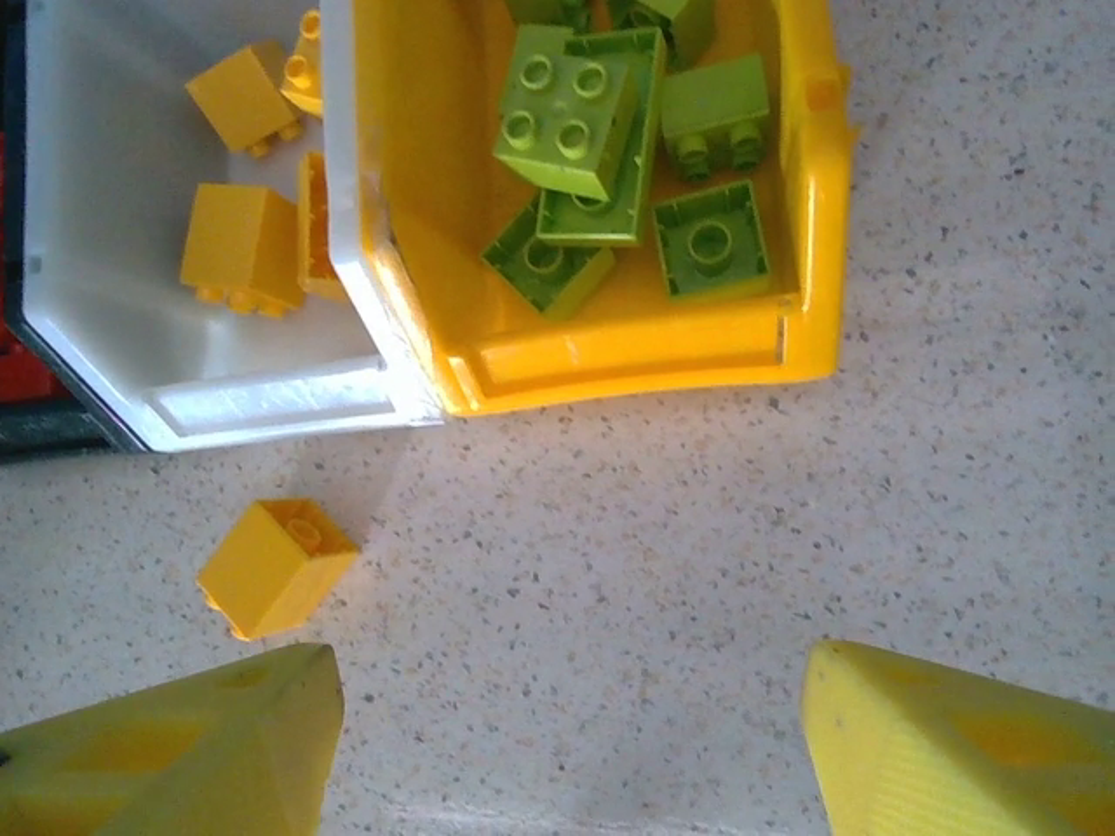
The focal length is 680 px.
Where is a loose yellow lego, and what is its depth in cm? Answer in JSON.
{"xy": [276, 565], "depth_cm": 23.4}
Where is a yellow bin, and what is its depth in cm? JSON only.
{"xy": [610, 357], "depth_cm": 20.1}
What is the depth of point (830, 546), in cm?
21.5
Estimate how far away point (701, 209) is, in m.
0.22
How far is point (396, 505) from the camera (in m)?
0.26
